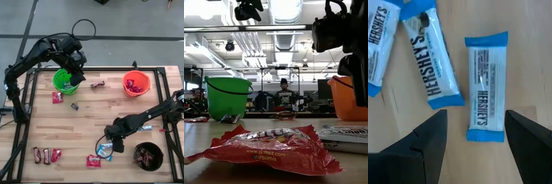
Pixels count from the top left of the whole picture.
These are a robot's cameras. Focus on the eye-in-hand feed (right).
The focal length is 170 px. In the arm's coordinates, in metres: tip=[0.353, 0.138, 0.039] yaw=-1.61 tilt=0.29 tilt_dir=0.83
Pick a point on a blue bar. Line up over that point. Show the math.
Blue bar: at (485, 86)
Spot straight below the gripper: (485, 106)
Error right in the image ≈ -0.001 m
Error up in the image ≈ 0.016 m
Image right, in the arm's axes = (cos(yaw), sin(yaw)) = (cos(-1.61), sin(-1.61)) = (-0.039, -0.999)
Image up, in the arm's axes = (-sin(yaw), cos(yaw)) = (0.999, -0.039)
Move = error right × image right + error up × image up = -0.001 × (-0.039, -0.999) + 0.016 × (0.999, -0.039) = (0.016, 0.000) m
Goal = tip + move = (0.353, 0.138) + (0.016, 0.000) = (0.369, 0.138) m
Length of the move = √(0.016² + 0.000²) = 0.016 m
Already lined up (within 0.02 m)? 0.016 < 0.02, so yes
